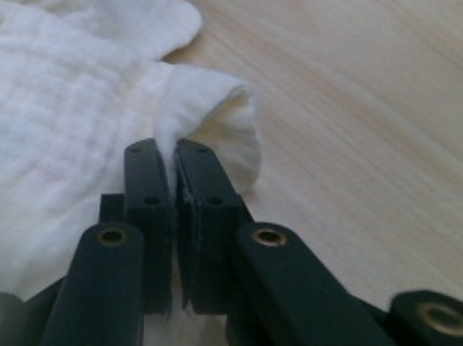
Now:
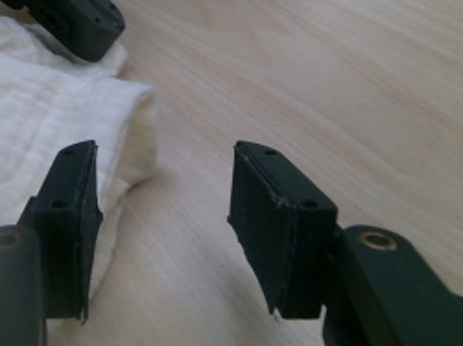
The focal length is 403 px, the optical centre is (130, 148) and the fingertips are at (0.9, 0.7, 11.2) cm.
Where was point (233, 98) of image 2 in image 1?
[268, 74]
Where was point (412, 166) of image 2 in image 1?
out of view
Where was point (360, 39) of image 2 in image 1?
[433, 5]
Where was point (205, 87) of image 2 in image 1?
[233, 59]
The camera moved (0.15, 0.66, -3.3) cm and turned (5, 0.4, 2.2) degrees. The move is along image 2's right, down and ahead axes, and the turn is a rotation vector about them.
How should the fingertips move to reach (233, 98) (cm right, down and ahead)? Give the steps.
Match in image 1: (268, 74)
Lens distortion: small
Corrected for the turn = (268, 74) rotated by (-5, -0.4, -2.2) degrees = (261, 105)
Disparity in x = 261 - 233 = 28 px
Pixels from centre = 261 - 130 = 131 px
Depth = (focal length * move right - pixels from centre * move ahead) / disparity = (403 * 0.15 - 131 * (-3.3)) / 28 = (60.45 - (-432.3)) / 28 = 492.75 / 28 = 17.6 cm
Right of the camera = (x - centre x) * depth / focal length = (233 - 130) * 17.6 / 403 = 4.5 cm
Down from the camera = (y - centre y) * depth / focal length = (98 - 148) * 17.6 / 403 = -2.2 cm
From the fingertips = (right, down, depth) - fingertips = (4.5, -2.2, 17.6) - (0.9, 0.7, 11.2) = (3.6, -2.9, 6.4) cm
Would the fingertips close on that exact spot? no
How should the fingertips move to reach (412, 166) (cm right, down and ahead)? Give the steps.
Match in image 1: out of view, so can't triangulate
Depth by eye ≈ 14.0 cm
Right of the camera = (x - centre x) * depth / focal length = (412 - 130) * 14.0 / 403 = 9.8 cm
Down from the camera = (y - centre y) * depth / focal length = (166 - 148) * 14.0 / 403 = 0.6 cm
From the fingertips = (right, down, depth) - fingertips = (9.8, 0.6, 14.0) - (0.9, 0.7, 11.2) = (8.9, -0.1, 2.8) cm
Would the fingertips close on that exact spot? no
